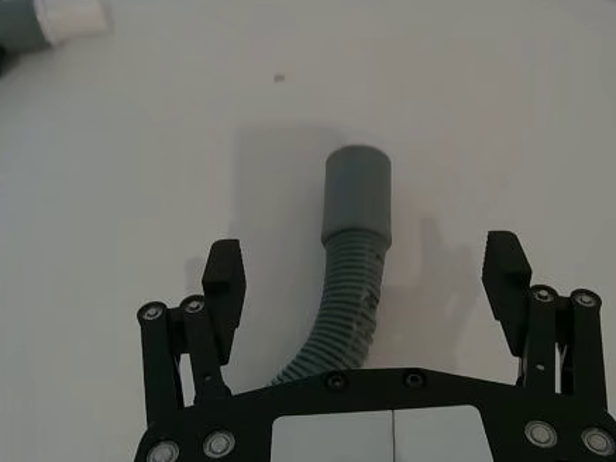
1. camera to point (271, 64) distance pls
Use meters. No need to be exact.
0.27 meters.
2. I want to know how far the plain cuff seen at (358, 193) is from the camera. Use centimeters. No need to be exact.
21 centimeters.
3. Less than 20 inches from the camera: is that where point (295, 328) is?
Yes.
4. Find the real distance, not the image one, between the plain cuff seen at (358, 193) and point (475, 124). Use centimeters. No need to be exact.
9 centimeters.
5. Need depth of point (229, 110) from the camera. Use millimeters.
256 millimeters.
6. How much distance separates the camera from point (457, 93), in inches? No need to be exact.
10 inches.
